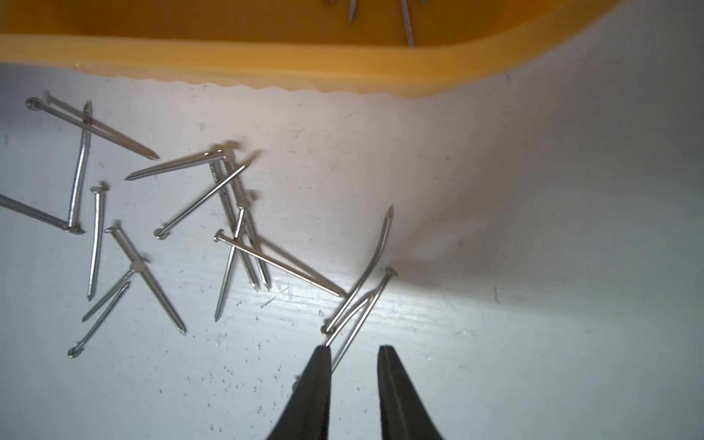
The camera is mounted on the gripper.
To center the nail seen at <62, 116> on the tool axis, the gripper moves 15.9cm left and 7.3cm up.
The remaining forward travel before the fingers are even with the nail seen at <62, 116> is 7.9cm.
